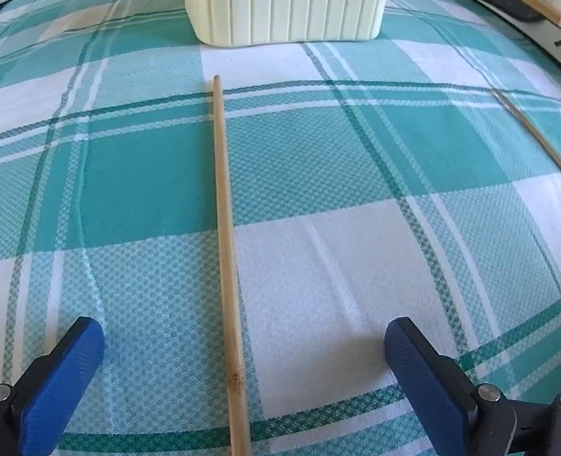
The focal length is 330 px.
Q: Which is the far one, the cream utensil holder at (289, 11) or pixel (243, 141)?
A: The farther one is the cream utensil holder at (289, 11).
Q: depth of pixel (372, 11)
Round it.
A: Pixel (372, 11) sits about 22 centimetres away.
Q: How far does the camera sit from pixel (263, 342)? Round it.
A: Estimated at 11 centimetres.
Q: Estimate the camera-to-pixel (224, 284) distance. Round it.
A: About 12 centimetres.
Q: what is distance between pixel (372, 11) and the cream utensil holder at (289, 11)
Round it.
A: Around 7 centimetres, point to point.
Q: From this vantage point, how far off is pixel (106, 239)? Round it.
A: That's 13 centimetres.
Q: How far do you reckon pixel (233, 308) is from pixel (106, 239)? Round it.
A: They're about 6 centimetres apart.
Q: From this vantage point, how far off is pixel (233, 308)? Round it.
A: Depth: 11 centimetres.
